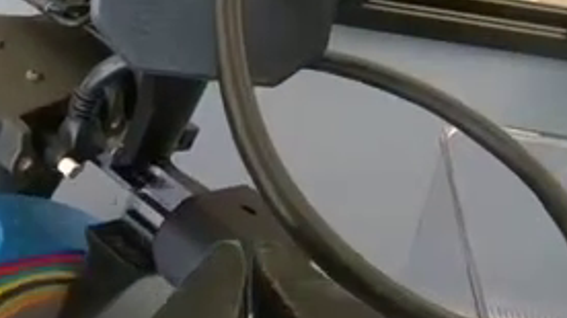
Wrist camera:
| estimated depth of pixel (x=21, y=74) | 8 in |
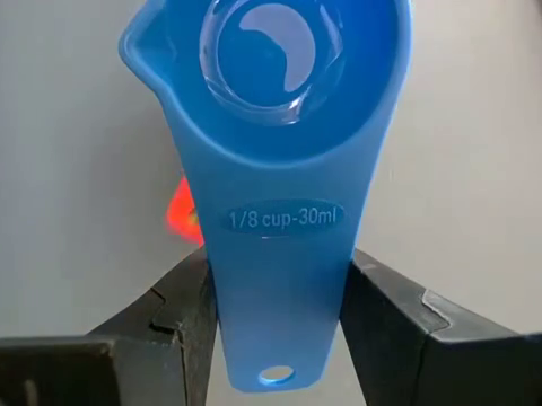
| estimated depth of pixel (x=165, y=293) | 3 in |
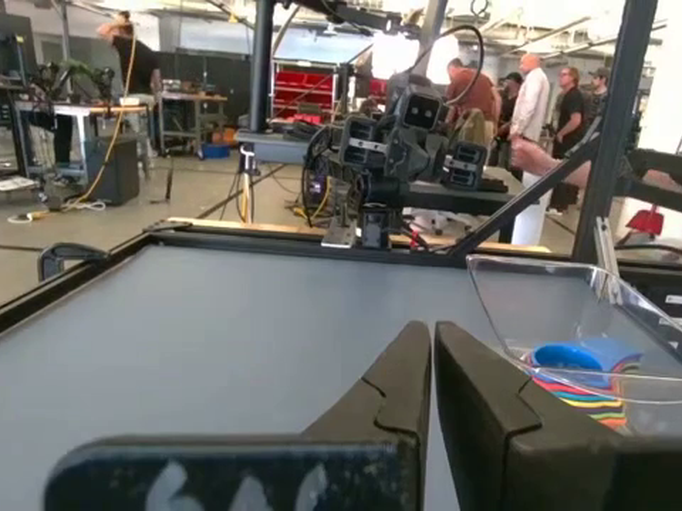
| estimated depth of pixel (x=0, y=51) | 152 in |
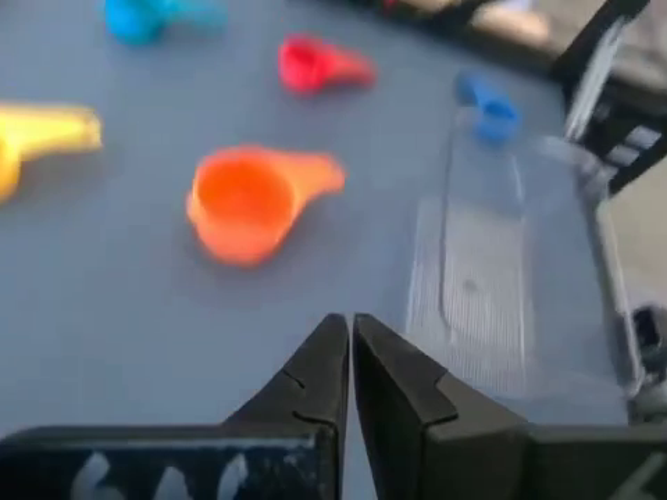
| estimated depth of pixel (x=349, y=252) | 17 in |
